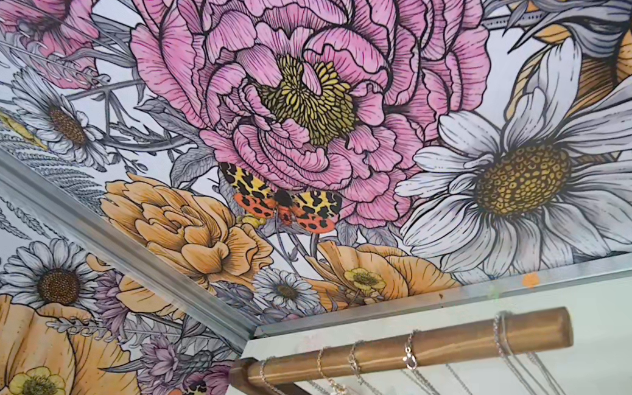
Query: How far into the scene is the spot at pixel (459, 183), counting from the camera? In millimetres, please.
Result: 433 millimetres
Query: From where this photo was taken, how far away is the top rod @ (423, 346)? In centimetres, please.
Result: 20.1 centimetres
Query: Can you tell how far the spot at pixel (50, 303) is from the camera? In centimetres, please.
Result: 68.6 centimetres
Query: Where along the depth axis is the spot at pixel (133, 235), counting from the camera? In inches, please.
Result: 29.5 inches
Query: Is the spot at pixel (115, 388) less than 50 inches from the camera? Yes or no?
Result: yes
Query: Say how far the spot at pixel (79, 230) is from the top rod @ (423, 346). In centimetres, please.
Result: 67.7 centimetres
